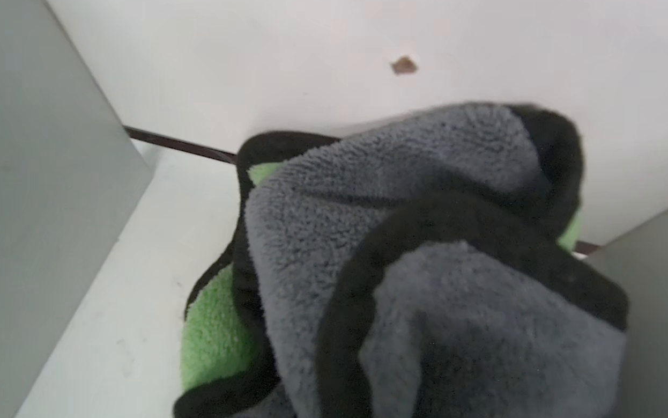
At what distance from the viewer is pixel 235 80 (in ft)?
0.33

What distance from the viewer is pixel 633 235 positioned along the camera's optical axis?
11.1 cm

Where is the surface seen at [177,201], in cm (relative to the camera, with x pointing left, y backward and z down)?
(6.4, -15.3, -0.3)

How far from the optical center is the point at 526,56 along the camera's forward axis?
7.3 centimetres

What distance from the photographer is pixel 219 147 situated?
0.13 metres

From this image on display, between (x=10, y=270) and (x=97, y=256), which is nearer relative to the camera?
(x=10, y=270)

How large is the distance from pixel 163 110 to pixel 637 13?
0.12 m

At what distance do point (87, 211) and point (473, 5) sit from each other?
13.1cm

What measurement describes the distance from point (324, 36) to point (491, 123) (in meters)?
0.04

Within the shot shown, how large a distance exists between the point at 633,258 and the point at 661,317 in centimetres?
1.9

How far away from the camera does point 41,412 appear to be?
119 mm

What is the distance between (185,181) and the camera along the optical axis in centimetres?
15.7

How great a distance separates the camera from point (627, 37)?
66 mm

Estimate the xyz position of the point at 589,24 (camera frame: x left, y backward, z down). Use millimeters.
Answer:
(-49, -65, -33)

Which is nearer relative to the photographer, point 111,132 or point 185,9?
point 185,9

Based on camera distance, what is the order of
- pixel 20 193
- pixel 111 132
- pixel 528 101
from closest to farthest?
pixel 528 101, pixel 20 193, pixel 111 132

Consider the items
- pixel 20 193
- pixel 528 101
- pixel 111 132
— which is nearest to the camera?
pixel 528 101

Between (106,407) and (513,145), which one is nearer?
(513,145)

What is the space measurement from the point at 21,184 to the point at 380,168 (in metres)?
0.10

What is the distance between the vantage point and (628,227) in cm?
11.1

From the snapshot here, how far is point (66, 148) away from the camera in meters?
0.11

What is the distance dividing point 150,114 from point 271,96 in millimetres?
46

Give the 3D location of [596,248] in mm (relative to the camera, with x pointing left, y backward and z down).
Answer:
(-95, -125, 13)
